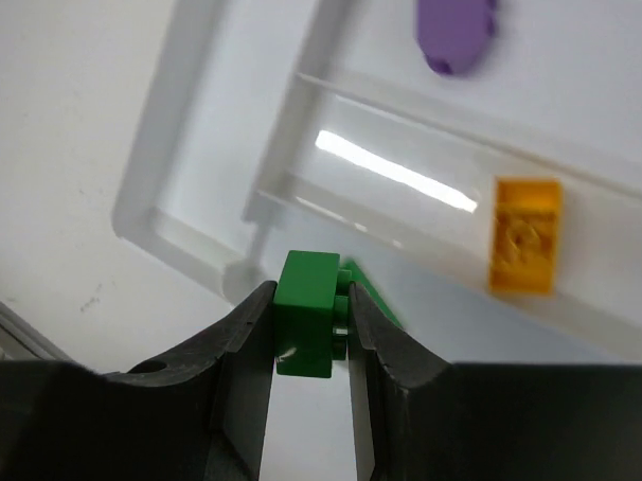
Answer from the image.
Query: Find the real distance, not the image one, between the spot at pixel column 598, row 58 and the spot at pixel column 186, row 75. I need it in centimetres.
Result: 28
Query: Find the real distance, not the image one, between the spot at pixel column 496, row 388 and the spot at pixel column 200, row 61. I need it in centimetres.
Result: 36
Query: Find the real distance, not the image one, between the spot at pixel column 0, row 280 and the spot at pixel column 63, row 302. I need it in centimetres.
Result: 10
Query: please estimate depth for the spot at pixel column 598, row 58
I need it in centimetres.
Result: 23
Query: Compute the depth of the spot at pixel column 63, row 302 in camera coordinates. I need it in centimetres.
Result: 42
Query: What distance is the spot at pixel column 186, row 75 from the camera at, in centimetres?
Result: 33
